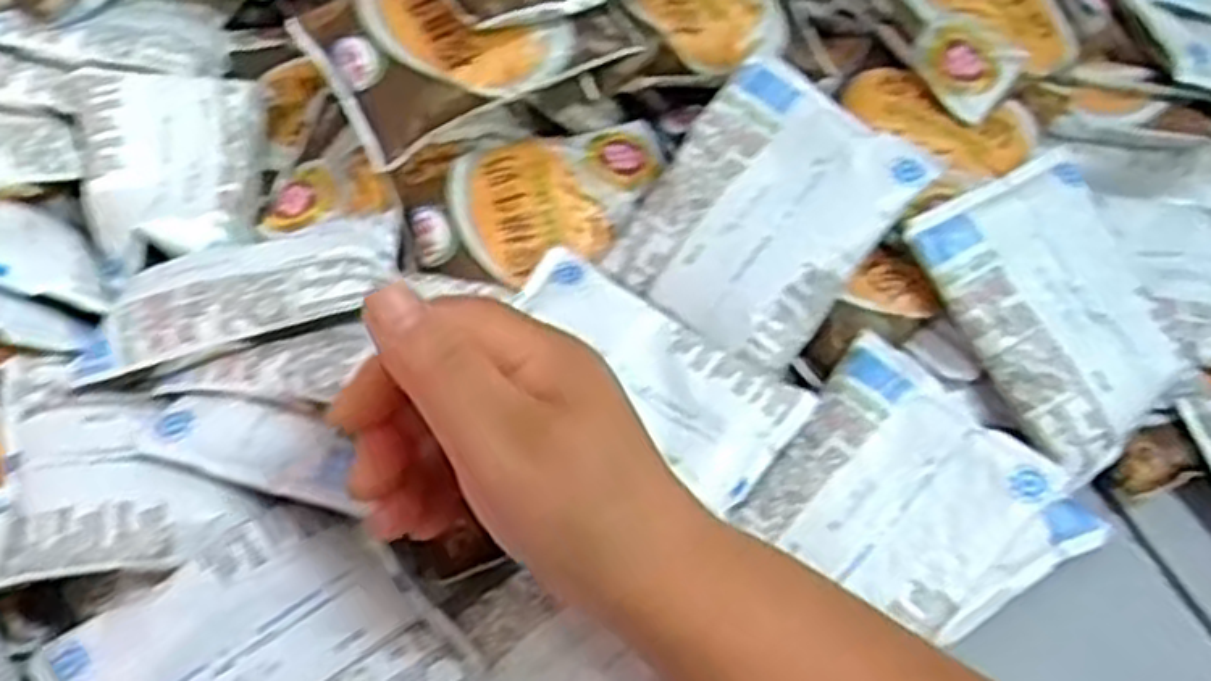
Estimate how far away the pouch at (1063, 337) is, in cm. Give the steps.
Endpoints: (958, 196), (1117, 457)
Physical span ≈ 13.2 cm
Apparent span = √((1117 − 958)² + (457 − 196)²) = 306 px
Focal length ≈ 1100 px
Distance from the camera = focal length × physical span / apparent span = 1100 × 13.2 / 306 = 47.5 cm
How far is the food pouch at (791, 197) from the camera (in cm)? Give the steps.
Endpoints: (841, 107), (692, 328)
Physical span ≈ 11.6 cm
Apparent span = √((841 − 692)² + (328 − 107)²) = 267 px
Distance from the camera = focal length × physical span / apparent span = 1100 × 11.6 / 267 = 47.8 cm
